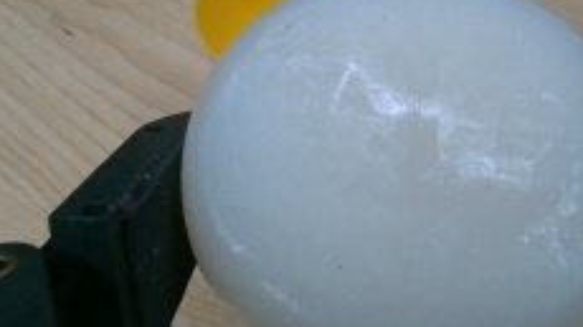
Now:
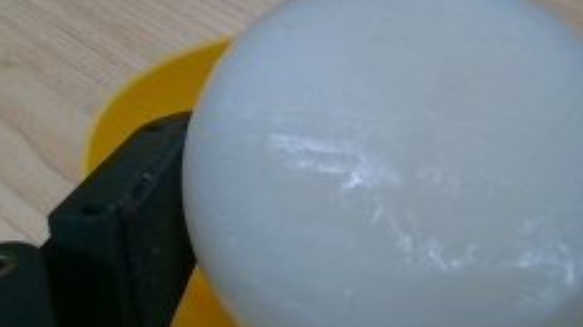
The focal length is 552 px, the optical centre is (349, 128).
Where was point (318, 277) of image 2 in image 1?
moved
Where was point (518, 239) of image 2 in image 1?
moved
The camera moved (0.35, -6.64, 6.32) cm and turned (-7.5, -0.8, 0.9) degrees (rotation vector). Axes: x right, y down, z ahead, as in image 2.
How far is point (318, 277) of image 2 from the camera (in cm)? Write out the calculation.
Same point in image 1: it moved, so can't triangulate
Estimated depth ≈ 6.6 cm
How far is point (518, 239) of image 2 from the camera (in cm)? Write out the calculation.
Same point in image 1: it moved, so can't triangulate
Estimated depth ≈ 6.6 cm
